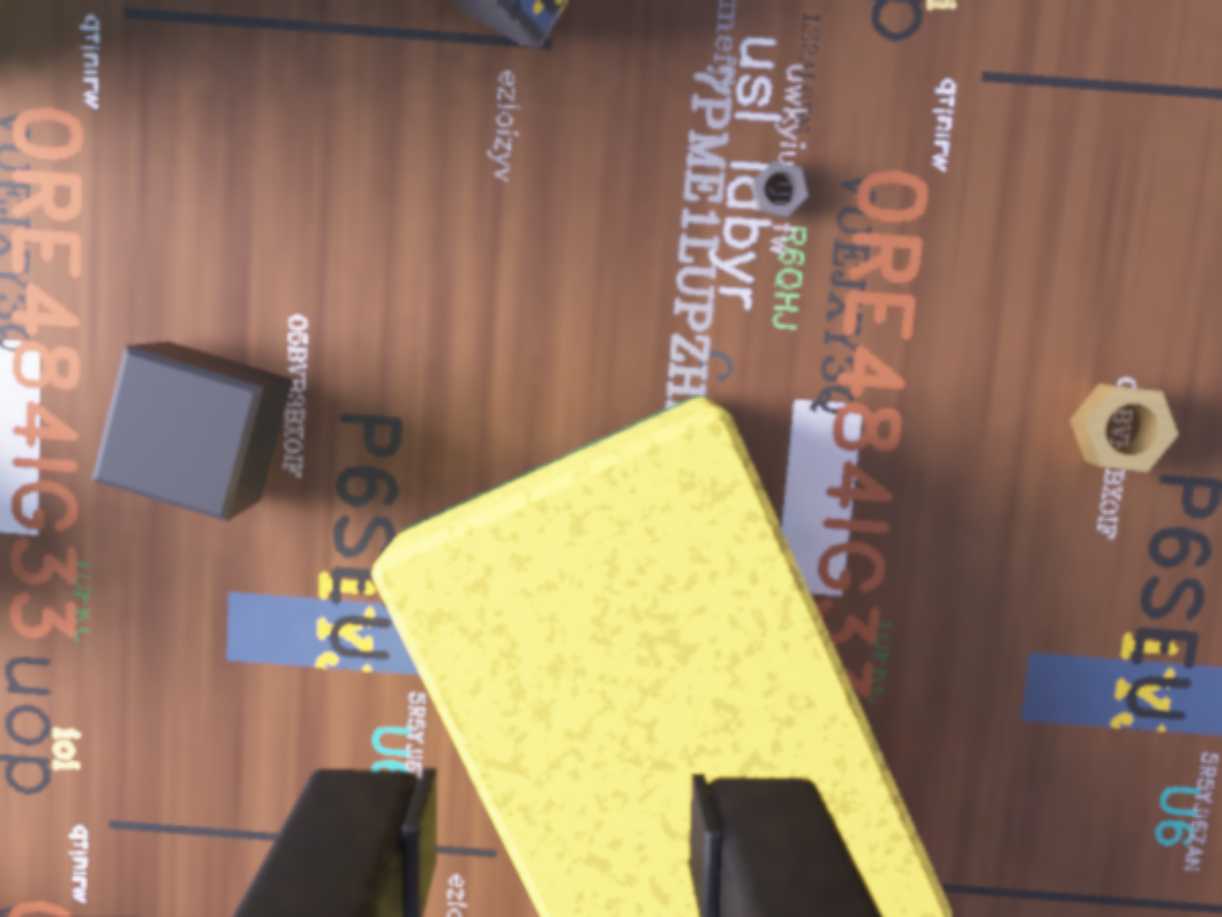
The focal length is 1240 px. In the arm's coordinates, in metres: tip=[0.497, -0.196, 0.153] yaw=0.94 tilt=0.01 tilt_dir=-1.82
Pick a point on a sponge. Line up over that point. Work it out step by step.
Sponge: pixel (639, 684)
Where the gripper would land: (573, 623)
Gap right in the picture ~ 0.013 m
Gap up in the picture ~ -0.011 m
Picture right, in the arm's axes = (cos(yaw), sin(yaw)) = (cos(0.94), sin(0.94)) = (0.590, 0.808)
Picture up, in the arm's axes = (-sin(yaw), cos(yaw)) = (-0.808, 0.590)
Move = gap right * picture right + gap up * picture up = 0.013 * (0.590, 0.808) + (-0.011) * (-0.808, 0.590) = (0.017, 0.004) m
Target = tip + move = (0.497, -0.196) + (0.017, 0.004) = (0.514, -0.192) m
Length of the move = sqrt(0.017**2 + 0.004**2) = 0.017 m
Lined up before moving (within 0.02 m)? 0.017 < 0.02, so yes
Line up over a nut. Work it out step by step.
Nut: pixel (791, 177)
Where the gripper would land: (573, 623)
Gap right in the picture ~ 0.042 m
Gap up in the picture ~ 0.084 m
Picture right, in the arm's axes = (cos(yaw), sin(yaw)) = (cos(0.94), sin(0.94)) = (0.590, 0.808)
Picture up, in the arm's axes = (-sin(yaw), cos(yaw)) = (-0.808, 0.590)
Move = gap right * picture right + gap up * picture up = 0.042 * (0.590, 0.808) + 0.084 * (-0.808, 0.590) = (-0.043, 0.083) m
Target = tip + move = (0.497, -0.196) + (-0.043, 0.083) = (0.454, -0.113) m
Length of the move = sqrt((-0.043)**2 + 0.083**2) = 0.093 m
Lined up before moving (within 0.02 m)? 0.093 >= 0.02, so no
